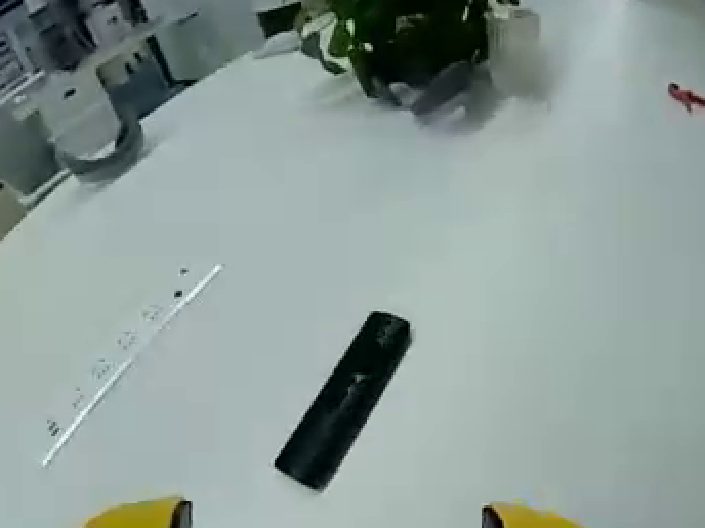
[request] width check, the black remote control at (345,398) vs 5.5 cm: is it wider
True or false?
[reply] false
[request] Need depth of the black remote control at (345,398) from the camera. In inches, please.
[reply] 12.3 in
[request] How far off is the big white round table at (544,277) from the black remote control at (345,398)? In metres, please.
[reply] 0.201 m
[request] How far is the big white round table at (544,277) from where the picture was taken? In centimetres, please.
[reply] 35.1 cm
